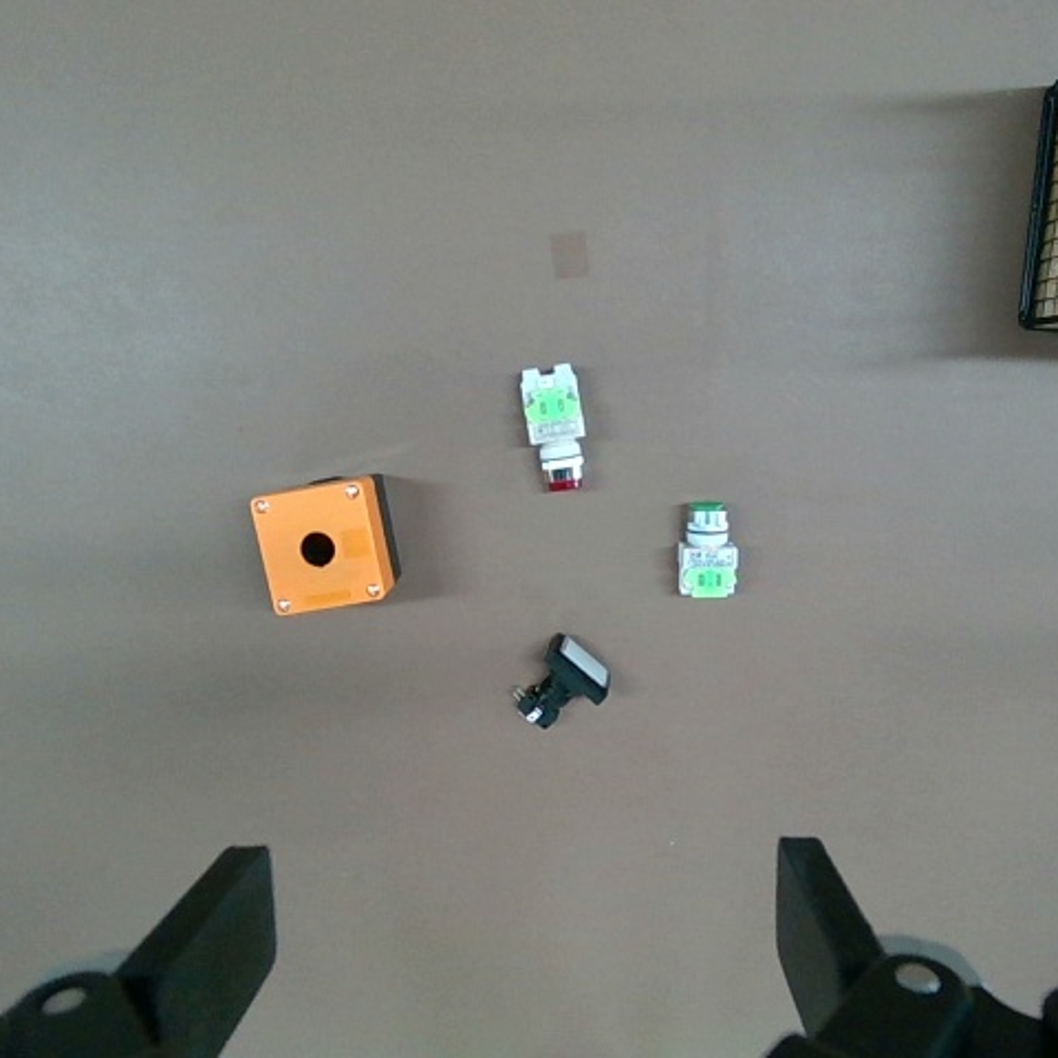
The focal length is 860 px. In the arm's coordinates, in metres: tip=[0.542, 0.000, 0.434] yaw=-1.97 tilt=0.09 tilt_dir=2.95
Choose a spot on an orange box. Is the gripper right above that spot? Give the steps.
Orange box: pixel (325, 530)
Where the gripper would land: (557, 515)
Gap right in the image ≈ -0.144 m
Gap up in the image ≈ 0.004 m
Image right, in the arm's axes = (cos(yaw), sin(yaw)) = (cos(-1.97), sin(-1.97)) = (-0.389, -0.921)
Image up, in the arm's axes = (-sin(yaw), cos(yaw)) = (0.921, -0.389)
Move = gap right × image right + gap up × image up = -0.144 × (-0.389, -0.921) + 0.004 × (0.921, -0.389) = (0.060, 0.131) m
New position = tip + move = (0.542, 0.000) + (0.060, 0.131) = (0.602, 0.131) m
Length of the move = √(0.060² + 0.131²) = 0.144 m
Lined up (within 0.02 m)? 0.144 ≥ 0.02, so no
